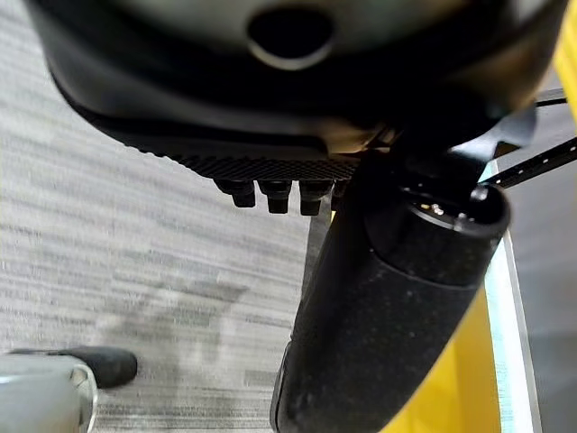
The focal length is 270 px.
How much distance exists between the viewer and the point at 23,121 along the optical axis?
0.509 meters

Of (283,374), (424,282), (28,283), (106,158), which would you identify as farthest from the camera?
(106,158)

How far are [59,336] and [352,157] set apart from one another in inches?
23.38

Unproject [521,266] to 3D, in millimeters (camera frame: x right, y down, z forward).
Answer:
(671, 121, 834)

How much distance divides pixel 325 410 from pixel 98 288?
0.559 meters

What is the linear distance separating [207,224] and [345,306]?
1.919ft

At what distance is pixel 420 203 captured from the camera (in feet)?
0.187

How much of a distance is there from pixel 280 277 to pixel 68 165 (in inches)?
19.16

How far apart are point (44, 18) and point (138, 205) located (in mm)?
592

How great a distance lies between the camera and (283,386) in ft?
0.263

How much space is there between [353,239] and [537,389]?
102.8cm

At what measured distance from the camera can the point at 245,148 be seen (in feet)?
0.215

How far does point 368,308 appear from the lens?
6.4 cm

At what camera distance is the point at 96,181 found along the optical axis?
53.5 cm

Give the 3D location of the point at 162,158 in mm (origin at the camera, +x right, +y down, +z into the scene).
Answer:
(-314, -154, 603)

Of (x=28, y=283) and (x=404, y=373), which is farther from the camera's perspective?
(x=28, y=283)

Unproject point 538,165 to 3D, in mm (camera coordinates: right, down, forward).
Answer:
(526, -138, 605)

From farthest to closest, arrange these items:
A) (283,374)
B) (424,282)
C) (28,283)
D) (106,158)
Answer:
(106,158) → (28,283) → (283,374) → (424,282)

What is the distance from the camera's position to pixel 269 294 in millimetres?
627

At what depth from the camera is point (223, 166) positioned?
79mm

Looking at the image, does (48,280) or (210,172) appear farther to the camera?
(48,280)

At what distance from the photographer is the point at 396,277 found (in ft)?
0.199

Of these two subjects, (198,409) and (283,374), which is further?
(198,409)
